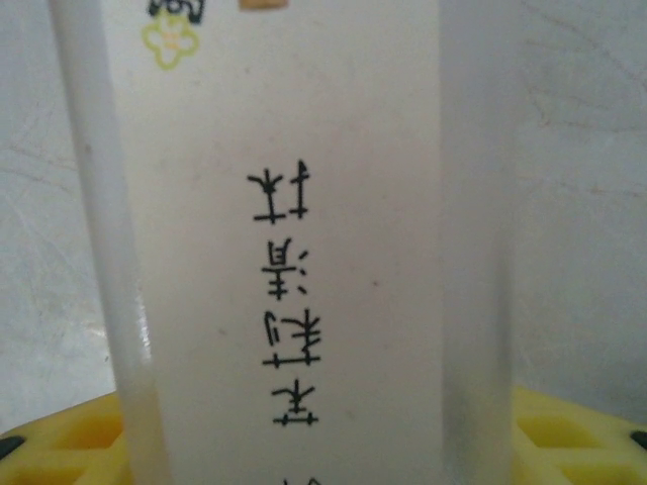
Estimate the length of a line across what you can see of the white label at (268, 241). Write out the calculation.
Real size ≈ 3.2 cm
Edge pixels: (137, 243), (437, 240)
Size in the image = sqrt((437 - 137)^2 + (243 - 240)^2) = 300 px
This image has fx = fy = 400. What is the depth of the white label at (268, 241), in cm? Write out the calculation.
Depth = focal length * real size / size in the image = 400 * 3.2 / 300 = 4.3 cm
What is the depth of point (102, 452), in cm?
5.9
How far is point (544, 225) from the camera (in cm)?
9.3
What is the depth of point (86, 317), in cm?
11.2
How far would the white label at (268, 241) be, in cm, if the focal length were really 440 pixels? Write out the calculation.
Depth = focal length * real size / size in the image = 440 * 3.2 / 300 = 4.7 cm
